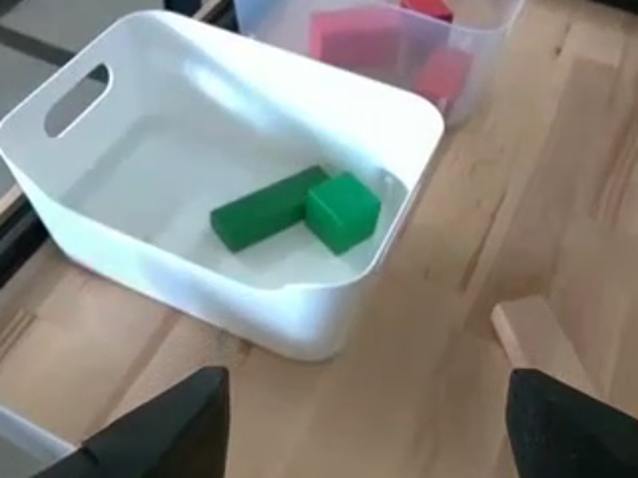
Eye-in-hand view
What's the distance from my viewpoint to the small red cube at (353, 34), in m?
Roughly 0.420 m

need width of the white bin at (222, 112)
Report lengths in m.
Roughly 0.206 m

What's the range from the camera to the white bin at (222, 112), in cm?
Roughly 40.5 cm

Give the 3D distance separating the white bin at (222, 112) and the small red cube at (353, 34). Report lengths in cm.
Roughly 10.1 cm

